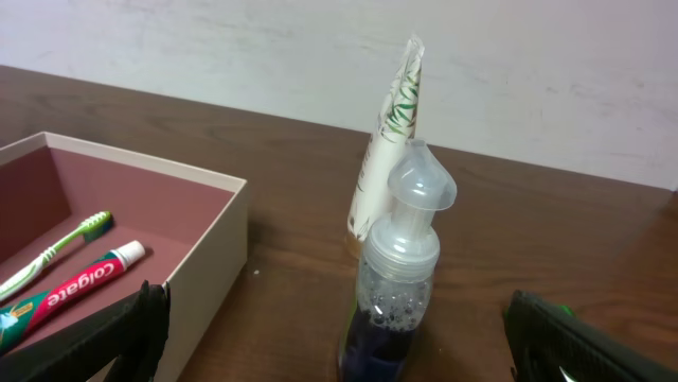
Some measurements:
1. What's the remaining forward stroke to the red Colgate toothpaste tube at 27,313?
10.3cm or so.
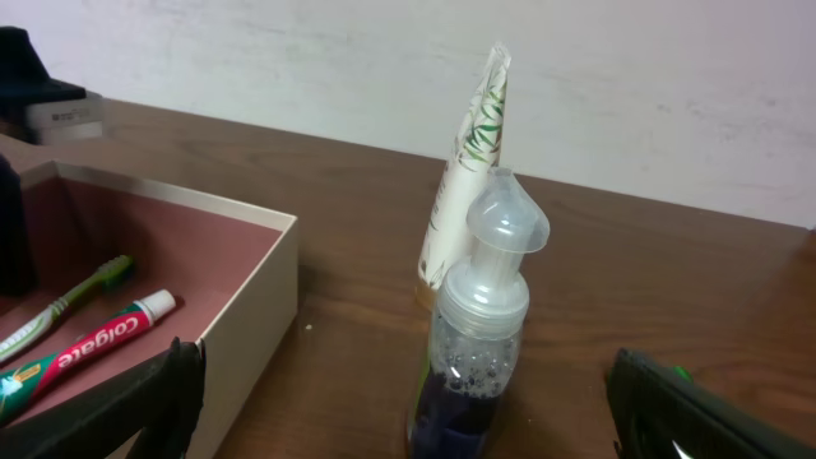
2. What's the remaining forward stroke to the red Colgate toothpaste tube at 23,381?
10.0cm or so.
